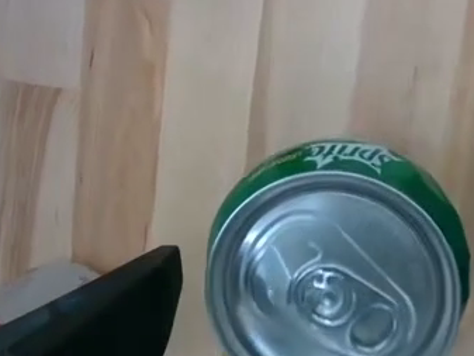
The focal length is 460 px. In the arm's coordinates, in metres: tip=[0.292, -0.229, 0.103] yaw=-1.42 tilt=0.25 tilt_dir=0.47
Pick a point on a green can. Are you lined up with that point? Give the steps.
Green can: pixel (338, 275)
Spot straight below the gripper: (342, 266)
Error right in the picture ≈ -0.001 m
Error up in the picture ≈ 0.002 m
Picture right, in the arm's axes = (cos(yaw), sin(yaw)) = (cos(-1.42), sin(-1.42)) = (0.150, -0.989)
Picture up, in the arm's axes = (-sin(yaw), cos(yaw)) = (0.989, 0.150)
Move = error right * picture right + error up * picture up = -0.001 * (0.150, -0.989) + 0.002 * (0.989, 0.150) = (0.002, 0.001) m
Goal = tip + move = (0.292, -0.229) + (0.002, 0.001) = (0.294, -0.228) m
Distance to move = sqrt(0.002^2 + 0.001^2) = 0.002 m
Lined up (within 0.02 m)? 0.002 < 0.02, so yes
